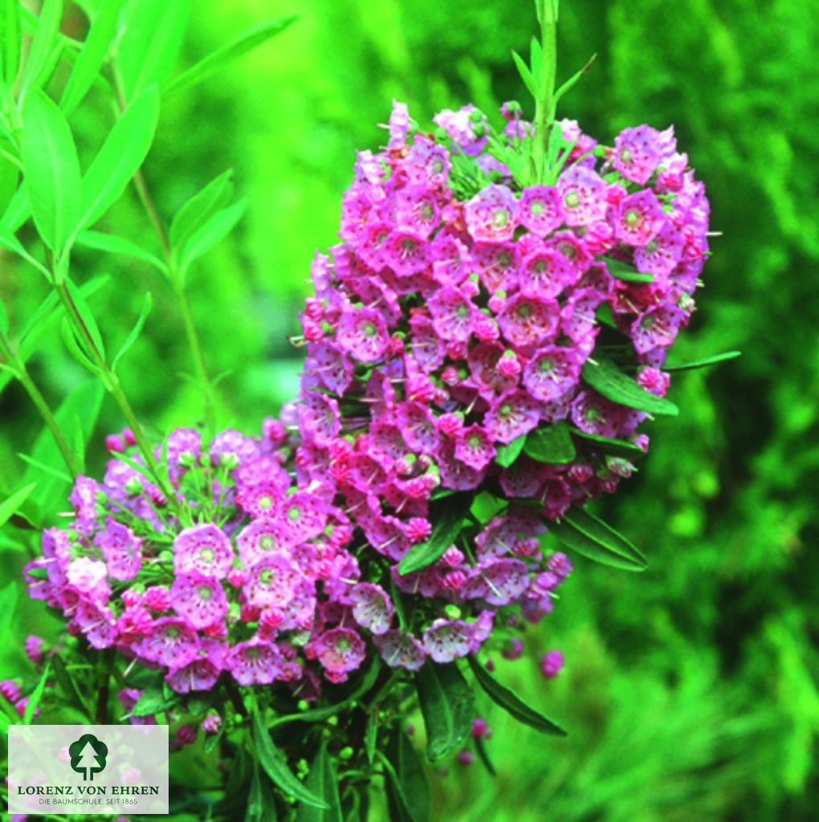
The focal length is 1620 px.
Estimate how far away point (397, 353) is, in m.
0.372
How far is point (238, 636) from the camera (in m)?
0.368
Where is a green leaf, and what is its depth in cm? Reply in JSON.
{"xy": [50, 170], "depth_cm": 35.3}
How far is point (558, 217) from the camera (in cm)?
35.8
